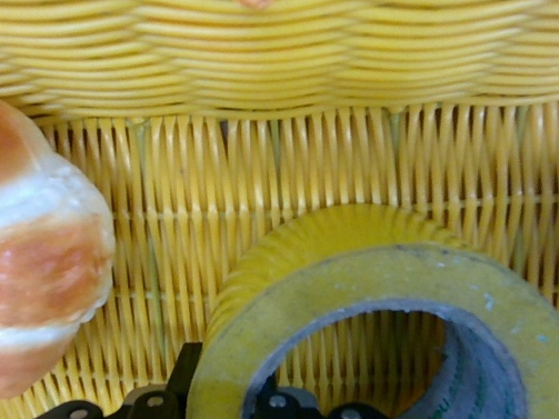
1. Is point (x=466, y=97) nearer to the camera than the croissant located at (x=0, y=241), or the other way round?
the croissant located at (x=0, y=241)
2. I'd like the distance from the camera to point (x=273, y=216).
around 15.4 cm
3. What's the distance from my viewpoint to the tape located at (x=372, y=277)?
around 10.7 cm
4. I need to know: is point (x=81, y=93) over 6 cm from the camera? Yes or no?
yes
5. What's the z-distance of point (x=243, y=183) from the camera?
around 15.2 cm
6. How far from the camera would you say point (x=279, y=409) is?
around 11.3 cm
